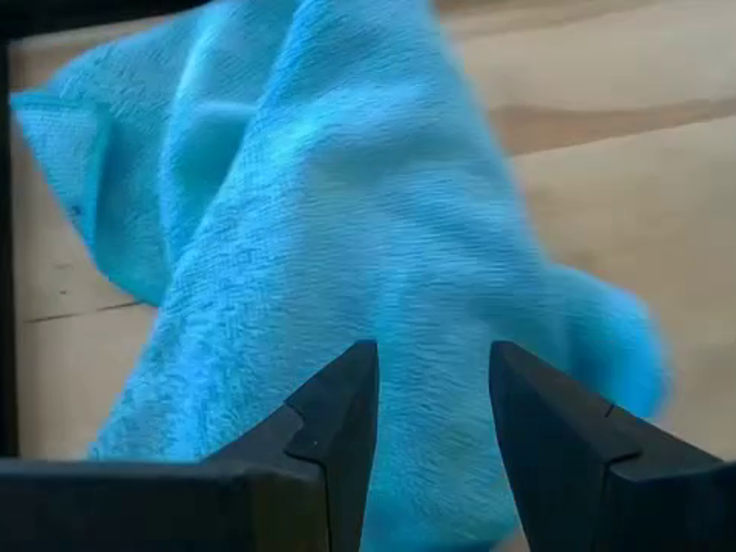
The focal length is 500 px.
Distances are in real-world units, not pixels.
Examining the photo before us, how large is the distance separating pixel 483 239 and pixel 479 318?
2.3cm

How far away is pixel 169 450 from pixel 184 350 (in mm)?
26

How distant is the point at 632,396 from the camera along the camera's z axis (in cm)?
14.1

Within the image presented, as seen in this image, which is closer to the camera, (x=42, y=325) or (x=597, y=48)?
(x=42, y=325)

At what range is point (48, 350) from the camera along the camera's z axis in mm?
166

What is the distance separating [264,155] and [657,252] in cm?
13.8

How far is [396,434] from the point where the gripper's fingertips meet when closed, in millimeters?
33

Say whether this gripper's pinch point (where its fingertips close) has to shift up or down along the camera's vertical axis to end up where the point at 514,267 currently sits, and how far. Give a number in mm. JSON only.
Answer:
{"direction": "up", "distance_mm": 23}

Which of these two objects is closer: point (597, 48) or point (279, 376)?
point (279, 376)

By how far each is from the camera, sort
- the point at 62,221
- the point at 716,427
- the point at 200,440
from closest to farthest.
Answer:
1. the point at 200,440
2. the point at 716,427
3. the point at 62,221

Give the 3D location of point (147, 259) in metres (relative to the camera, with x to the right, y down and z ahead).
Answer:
(-0.073, -0.005, 0.170)

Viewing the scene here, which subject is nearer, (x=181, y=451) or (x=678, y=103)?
(x=181, y=451)

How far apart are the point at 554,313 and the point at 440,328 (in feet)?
0.117

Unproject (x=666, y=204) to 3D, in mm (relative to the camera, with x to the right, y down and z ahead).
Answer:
(109, -26, 176)

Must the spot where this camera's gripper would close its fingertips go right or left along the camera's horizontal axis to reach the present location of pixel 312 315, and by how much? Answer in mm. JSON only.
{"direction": "left", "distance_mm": 31}

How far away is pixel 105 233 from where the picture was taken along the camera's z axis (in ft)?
0.557

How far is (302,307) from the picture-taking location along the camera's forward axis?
0.136 m

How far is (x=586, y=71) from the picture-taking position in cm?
19.2

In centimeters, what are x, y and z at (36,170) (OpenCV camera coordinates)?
(-11.9, -3.8, 18.4)

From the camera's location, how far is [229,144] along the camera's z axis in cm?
17.0

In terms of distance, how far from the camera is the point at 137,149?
0.178 meters

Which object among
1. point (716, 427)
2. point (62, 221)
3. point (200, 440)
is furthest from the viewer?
point (62, 221)

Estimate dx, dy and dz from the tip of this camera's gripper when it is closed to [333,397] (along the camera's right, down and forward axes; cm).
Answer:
(-2.1, -0.2, -3.3)

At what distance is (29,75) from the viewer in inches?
7.72

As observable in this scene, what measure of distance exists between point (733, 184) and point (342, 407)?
183 mm

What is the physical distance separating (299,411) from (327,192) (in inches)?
3.35

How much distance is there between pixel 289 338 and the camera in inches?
5.28
